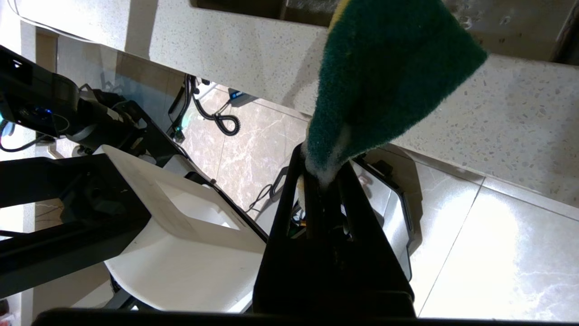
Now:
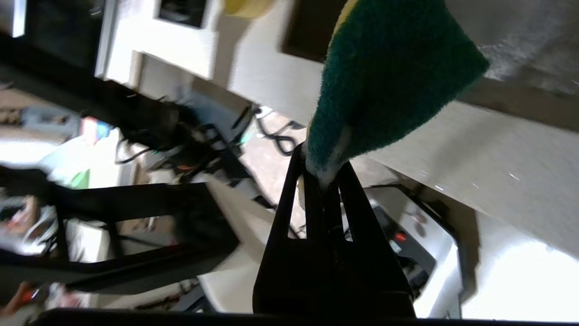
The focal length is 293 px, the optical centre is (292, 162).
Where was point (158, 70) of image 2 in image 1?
[75, 55]
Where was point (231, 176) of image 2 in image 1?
[158, 154]
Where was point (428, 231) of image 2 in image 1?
[373, 191]
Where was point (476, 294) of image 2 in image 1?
[421, 243]
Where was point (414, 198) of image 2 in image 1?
[359, 161]
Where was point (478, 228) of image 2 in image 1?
[420, 182]
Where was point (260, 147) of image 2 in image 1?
[202, 130]
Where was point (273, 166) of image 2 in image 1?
[218, 148]
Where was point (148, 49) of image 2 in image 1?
[44, 21]
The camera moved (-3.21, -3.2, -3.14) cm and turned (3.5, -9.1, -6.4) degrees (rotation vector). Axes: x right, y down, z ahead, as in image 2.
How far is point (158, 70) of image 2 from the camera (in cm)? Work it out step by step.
In image 1: (75, 55)
Lens distortion: small
With the camera's turn undone = (75, 55) rotated by (-3.5, 9.1, 6.4) degrees = (154, 65)
Parallax in y = 65 − 70 = -5 px, too small to triangulate
Estimated depth ≈ 241.2 cm
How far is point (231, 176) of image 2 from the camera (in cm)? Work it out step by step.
In image 1: (158, 154)
Lens distortion: small
With the camera's turn undone = (158, 154) rotated by (-3.5, 9.1, 6.4) degrees = (212, 160)
Parallax in x = 212 − 231 = -19 px
Pixels from centre = 212 − 292 = -80 px
Depth = (focal length × move right − pixels from centre × move ahead) / parallax = (293 × (-3.21) − (-80) × (-3.14)) / (-19) = (-940.53 − 251.2) / (-19) = -1191.73 / (-19) = 62.7 cm
